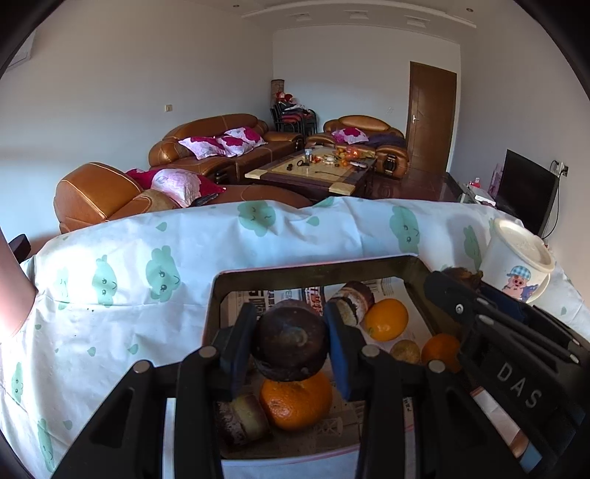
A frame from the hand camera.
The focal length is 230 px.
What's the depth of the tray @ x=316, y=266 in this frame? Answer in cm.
19.8
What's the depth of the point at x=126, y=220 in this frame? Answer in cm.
23.5
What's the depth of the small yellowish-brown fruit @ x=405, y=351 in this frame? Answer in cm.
14.4
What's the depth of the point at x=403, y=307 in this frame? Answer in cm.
17.1
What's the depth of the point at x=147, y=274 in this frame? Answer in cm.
21.9
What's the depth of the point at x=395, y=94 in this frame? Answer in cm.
292.7
